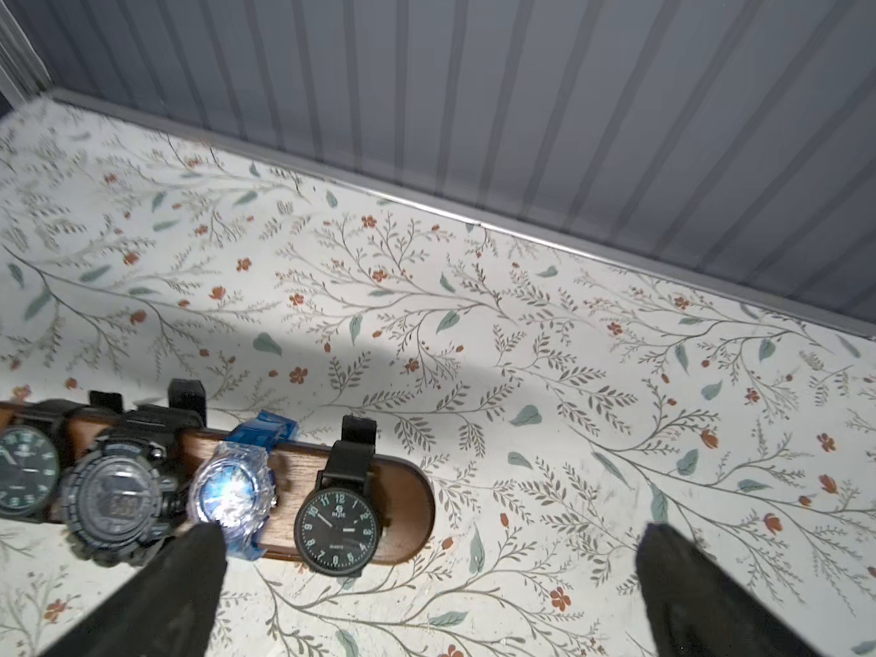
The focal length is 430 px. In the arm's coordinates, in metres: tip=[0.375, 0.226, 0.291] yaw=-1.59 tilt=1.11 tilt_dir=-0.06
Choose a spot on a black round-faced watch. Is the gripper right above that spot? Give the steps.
Black round-faced watch: pixel (337, 529)
Where the gripper would land: (406, 621)
Error right in the picture ≈ -0.036 m
Error up in the picture ≈ 0.024 m
Picture right, in the arm's axes = (cos(yaw), sin(yaw)) = (cos(-1.59), sin(-1.59)) = (-0.019, -1.000)
Picture up, in the arm's axes = (-sin(yaw), cos(yaw)) = (1.000, -0.019)
Move = error right · picture right + error up · picture up = -0.036 · (-0.019, -1.000) + 0.024 · (1.000, -0.019) = (0.025, 0.036) m
New position = tip + move = (0.375, 0.226) + (0.025, 0.036) = (0.400, 0.262) m
Distance to move = √(0.025² + 0.036²) = 0.044 m
Lined up (within 0.02 m)? 0.044 ≥ 0.02, so no
